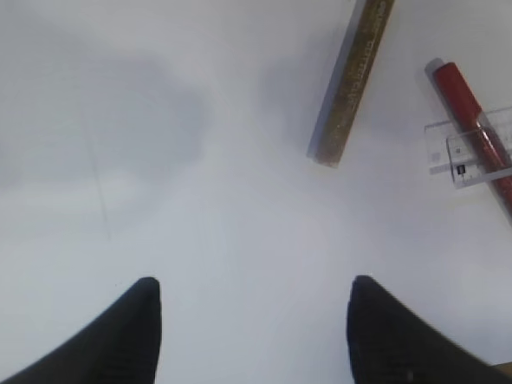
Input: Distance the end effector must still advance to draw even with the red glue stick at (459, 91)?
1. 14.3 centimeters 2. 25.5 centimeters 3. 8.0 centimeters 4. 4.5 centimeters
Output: 1. 14.3 centimeters
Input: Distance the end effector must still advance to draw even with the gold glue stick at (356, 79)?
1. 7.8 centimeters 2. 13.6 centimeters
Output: 2. 13.6 centimeters
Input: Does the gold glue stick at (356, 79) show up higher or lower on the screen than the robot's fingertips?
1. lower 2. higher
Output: 2. higher
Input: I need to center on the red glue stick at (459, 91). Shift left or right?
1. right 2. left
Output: 1. right
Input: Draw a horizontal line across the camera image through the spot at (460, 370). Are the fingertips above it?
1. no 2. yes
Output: 2. yes
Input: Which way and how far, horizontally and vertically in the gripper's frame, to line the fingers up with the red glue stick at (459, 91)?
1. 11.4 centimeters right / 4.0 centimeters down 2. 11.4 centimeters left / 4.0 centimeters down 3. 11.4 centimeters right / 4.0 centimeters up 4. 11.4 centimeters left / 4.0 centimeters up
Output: 3. 11.4 centimeters right / 4.0 centimeters up
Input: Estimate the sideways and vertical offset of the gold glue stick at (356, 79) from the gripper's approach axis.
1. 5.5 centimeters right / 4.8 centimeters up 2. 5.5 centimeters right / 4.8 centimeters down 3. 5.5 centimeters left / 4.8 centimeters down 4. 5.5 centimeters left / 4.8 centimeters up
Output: 1. 5.5 centimeters right / 4.8 centimeters up
